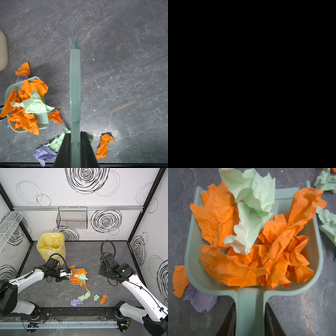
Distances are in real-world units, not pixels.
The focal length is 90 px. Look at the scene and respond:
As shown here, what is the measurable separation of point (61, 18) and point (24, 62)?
0.755 ft

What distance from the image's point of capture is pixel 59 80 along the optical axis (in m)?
0.35

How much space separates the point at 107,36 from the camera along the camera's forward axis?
1.082 feet

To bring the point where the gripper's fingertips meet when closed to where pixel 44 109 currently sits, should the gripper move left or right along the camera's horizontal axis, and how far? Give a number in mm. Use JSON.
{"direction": "left", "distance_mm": 101}

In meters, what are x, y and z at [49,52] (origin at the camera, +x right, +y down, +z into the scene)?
(-0.138, -0.116, 0.361)

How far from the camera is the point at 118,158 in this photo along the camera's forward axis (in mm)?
304

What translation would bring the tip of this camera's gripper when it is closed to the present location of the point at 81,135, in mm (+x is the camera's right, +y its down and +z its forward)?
(8, -7, -9)

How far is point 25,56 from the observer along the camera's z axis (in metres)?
0.38

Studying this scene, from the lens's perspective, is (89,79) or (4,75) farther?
(4,75)

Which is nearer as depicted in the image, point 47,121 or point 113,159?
point 47,121

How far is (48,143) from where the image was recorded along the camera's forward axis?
34.1cm

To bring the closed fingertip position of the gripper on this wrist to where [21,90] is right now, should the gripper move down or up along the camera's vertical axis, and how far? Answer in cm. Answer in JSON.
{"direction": "up", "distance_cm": 3.2}

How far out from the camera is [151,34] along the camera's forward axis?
1.015ft

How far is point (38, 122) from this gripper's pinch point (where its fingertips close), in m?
0.23

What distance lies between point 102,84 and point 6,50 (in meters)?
0.44

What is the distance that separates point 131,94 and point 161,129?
117 millimetres

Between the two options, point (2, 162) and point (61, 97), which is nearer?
point (61, 97)

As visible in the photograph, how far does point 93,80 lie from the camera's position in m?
0.33

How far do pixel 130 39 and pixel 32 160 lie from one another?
541 mm

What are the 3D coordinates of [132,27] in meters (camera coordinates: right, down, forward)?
(0.153, -0.170, 0.319)

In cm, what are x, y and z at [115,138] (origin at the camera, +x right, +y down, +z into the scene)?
(9.8, 16.0, 30.9)

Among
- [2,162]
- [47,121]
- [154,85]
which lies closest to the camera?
[47,121]

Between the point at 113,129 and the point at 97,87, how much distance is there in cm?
13.3

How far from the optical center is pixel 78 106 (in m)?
0.08

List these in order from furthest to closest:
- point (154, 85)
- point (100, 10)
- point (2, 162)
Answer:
point (2, 162) > point (100, 10) > point (154, 85)

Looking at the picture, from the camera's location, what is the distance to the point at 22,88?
0.27 metres

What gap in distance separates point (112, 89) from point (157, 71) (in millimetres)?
134
